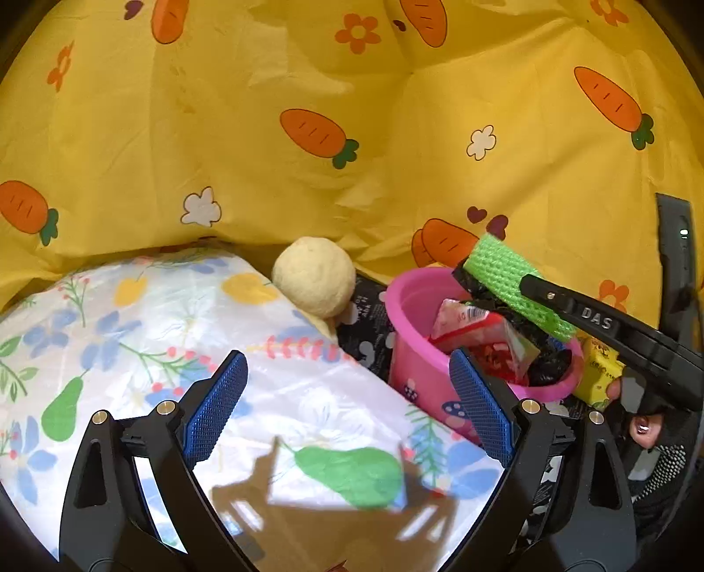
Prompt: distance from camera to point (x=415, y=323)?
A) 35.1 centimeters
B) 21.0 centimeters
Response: A)

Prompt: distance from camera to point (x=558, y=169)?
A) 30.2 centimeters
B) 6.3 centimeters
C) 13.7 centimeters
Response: A)

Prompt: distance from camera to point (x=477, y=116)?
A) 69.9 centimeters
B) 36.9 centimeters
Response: B)

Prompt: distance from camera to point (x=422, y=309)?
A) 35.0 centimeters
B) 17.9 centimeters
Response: A)

